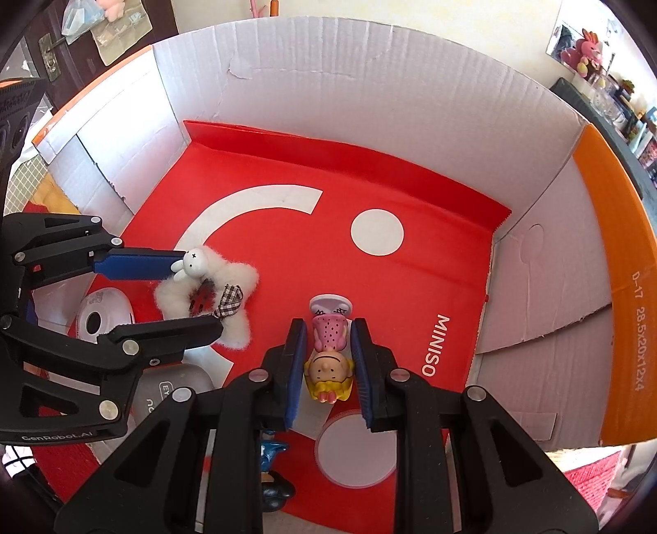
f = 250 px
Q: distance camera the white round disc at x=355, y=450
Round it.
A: 9cm
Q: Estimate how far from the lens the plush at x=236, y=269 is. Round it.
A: 13cm
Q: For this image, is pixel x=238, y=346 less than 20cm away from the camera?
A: yep
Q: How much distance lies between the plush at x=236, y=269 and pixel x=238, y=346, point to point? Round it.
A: 4cm
